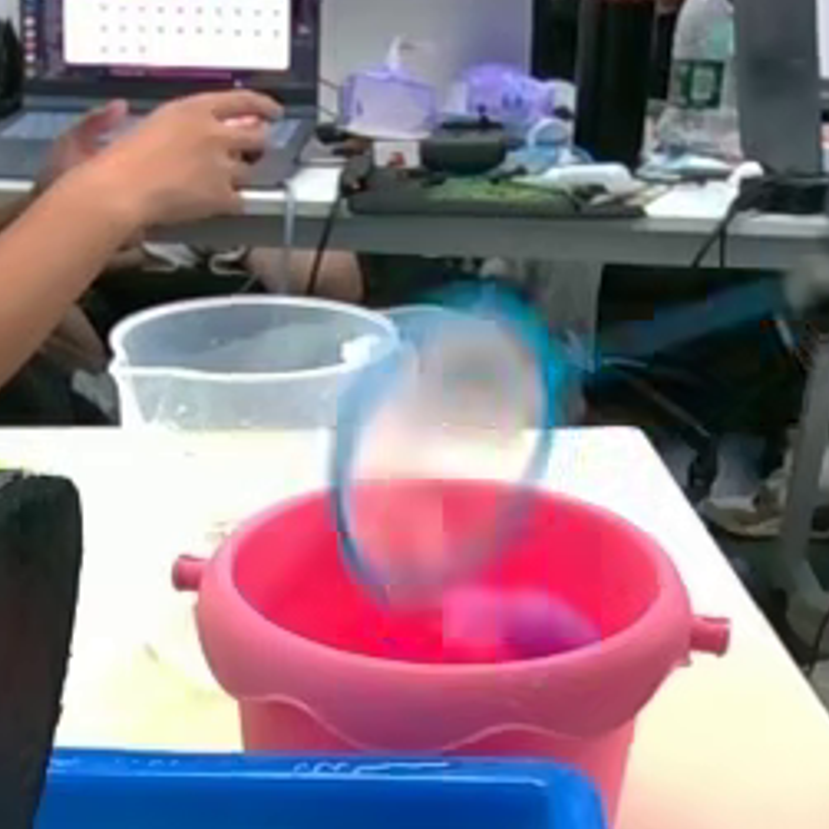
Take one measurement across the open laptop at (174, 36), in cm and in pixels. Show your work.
Actual size ≈ 33.8 cm
Edges: (21, 32), (318, 40)
Size in the image = √((318 − 21)² + (40 − 32)²) = 297 px
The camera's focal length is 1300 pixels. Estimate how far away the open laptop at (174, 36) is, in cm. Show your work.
Depth = focal length × actual size / size in the image = 1300 × 33.8 / 297 = 147.9 cm
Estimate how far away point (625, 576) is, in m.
0.334
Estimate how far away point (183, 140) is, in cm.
94.1
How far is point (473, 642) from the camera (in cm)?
33.9
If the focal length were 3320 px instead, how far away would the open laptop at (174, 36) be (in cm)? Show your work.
Depth = focal length × actual size / size in the image = 3320 × 33.8 / 297 = 377.8 cm
